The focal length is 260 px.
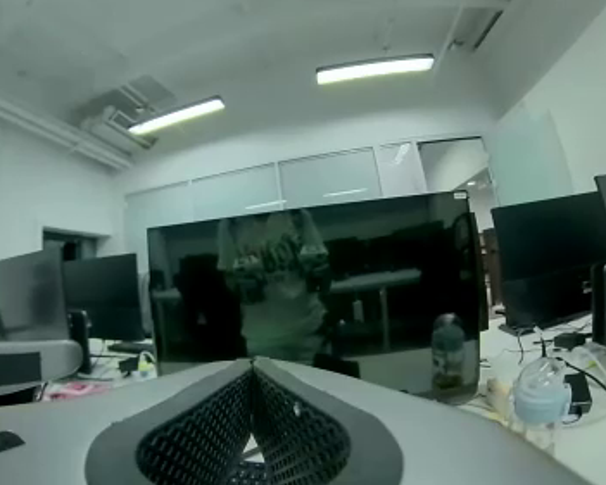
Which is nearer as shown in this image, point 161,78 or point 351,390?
point 351,390

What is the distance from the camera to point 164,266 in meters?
0.455

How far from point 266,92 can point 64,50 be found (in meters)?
2.497

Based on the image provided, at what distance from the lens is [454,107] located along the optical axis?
9.748 feet

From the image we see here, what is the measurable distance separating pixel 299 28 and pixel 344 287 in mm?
3152

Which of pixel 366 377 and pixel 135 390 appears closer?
pixel 135 390

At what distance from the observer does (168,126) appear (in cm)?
325.8

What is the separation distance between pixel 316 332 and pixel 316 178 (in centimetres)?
281.4

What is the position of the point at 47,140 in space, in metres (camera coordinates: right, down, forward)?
(-3.154, -1.305, 2.170)

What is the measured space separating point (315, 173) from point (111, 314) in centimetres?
265.9

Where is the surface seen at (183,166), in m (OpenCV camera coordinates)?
(-1.615, -1.059, 3.238)

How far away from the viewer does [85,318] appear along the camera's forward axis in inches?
27.08

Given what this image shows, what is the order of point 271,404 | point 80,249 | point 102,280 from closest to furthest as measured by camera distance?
1. point 271,404
2. point 102,280
3. point 80,249

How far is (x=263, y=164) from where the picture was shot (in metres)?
3.144

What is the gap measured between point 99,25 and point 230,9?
52.50 inches

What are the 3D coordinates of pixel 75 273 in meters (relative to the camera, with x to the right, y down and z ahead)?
(-1.035, 0.155, 0.912)

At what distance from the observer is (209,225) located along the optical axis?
453mm

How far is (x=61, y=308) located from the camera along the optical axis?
0.506m

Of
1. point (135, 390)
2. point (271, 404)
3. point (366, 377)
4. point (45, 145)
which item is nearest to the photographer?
point (135, 390)

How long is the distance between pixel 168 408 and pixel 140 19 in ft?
10.390

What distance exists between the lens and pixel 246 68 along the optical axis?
2881 millimetres

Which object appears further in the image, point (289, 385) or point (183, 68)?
point (183, 68)

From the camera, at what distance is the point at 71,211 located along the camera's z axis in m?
2.560
